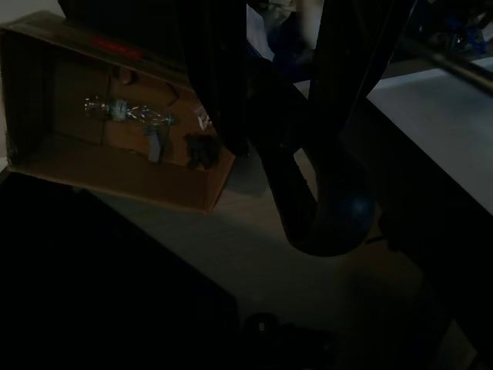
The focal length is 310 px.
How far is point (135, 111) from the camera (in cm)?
68.8
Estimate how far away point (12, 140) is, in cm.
56.6
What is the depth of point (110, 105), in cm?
67.0
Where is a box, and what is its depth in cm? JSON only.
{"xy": [57, 63], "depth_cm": 62.8}
